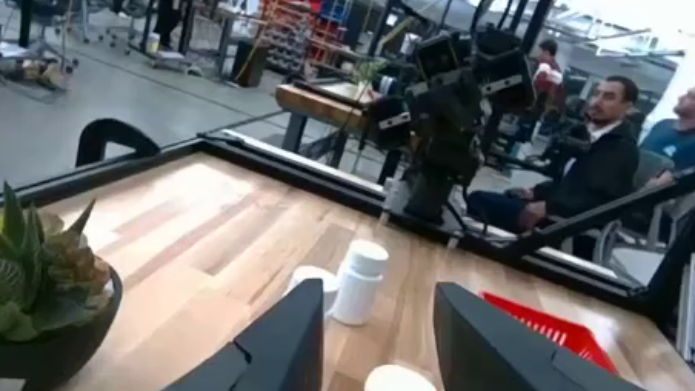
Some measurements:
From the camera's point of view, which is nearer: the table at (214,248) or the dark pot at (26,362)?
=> The dark pot.
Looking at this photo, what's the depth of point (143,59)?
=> Roughly 522.5 centimetres.
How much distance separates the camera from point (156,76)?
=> Roughly 522.9 centimetres.
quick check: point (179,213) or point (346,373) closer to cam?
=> Point (346,373).
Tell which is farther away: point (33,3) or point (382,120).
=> Point (33,3).
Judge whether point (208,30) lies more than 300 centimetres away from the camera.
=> Yes.
